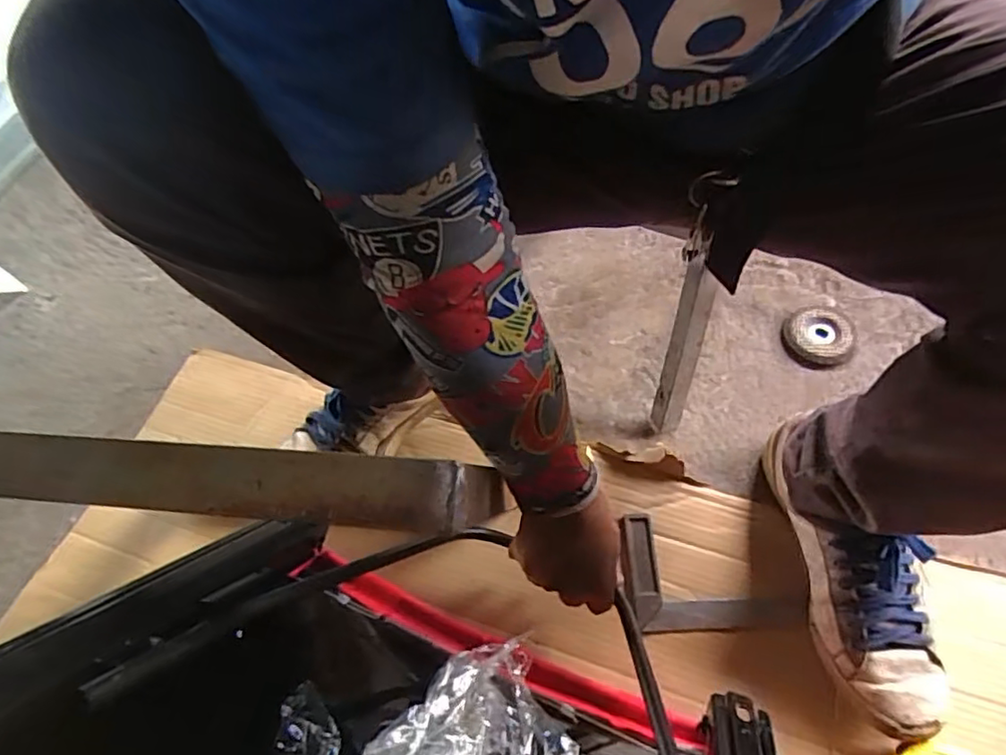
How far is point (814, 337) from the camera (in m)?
0.732
